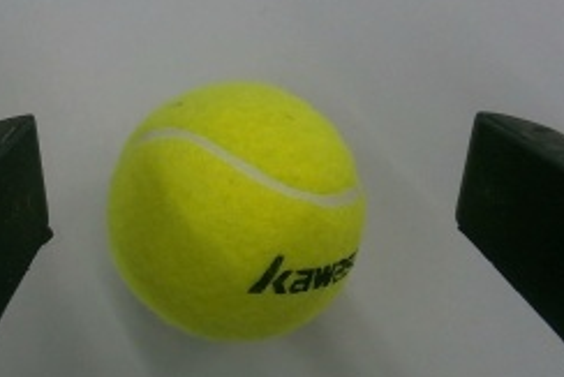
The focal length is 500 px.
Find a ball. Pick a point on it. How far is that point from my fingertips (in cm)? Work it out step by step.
Where the fingertips would meet: at (256, 179), depth ~ 11.2 cm
Ball: at (236, 209), depth ~ 10.3 cm
Ahead = object depth - fingertip depth = 10.3 - 11.2 = -0.9 cm
Right of the fingertips ~ -0.5 cm
Down from the fingertips ~ 0.6 cm
Total distance = sqrt(ahead**2 + right**2 + down**2) = sqrt((-0.9)**2 + (-0.5)**2 + 0.6**2) = 1.2 cm
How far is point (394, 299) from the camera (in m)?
0.157
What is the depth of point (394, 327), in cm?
15.4
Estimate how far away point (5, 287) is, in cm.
8.2
